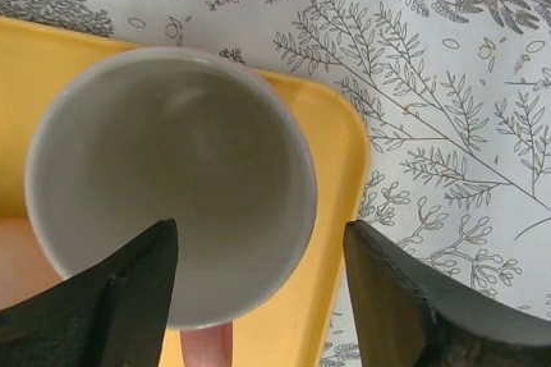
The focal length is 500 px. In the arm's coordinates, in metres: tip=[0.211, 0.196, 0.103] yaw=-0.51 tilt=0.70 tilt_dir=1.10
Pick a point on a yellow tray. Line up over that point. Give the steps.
Yellow tray: at (12, 65)
Going straight down, the gripper lands at: (267, 187)
Error right in the picture ≈ -0.121 m
Error up in the picture ≈ 0.054 m
Picture right, in the arm's axes = (cos(yaw), sin(yaw)) = (cos(-0.51), sin(-0.51)) = (0.873, -0.488)
Picture up, in the arm's axes = (-sin(yaw), cos(yaw)) = (0.488, 0.873)
Move = error right × picture right + error up × picture up = -0.121 × (0.873, -0.488) + 0.054 × (0.488, 0.873) = (-0.079, 0.106) m
Goal = tip + move = (0.211, 0.196) + (-0.079, 0.106) = (0.132, 0.302) m
Distance to move = √((-0.079)² + 0.106²) = 0.132 m
Already lined up (within 0.02 m)? 0.132 ≥ 0.02, so no
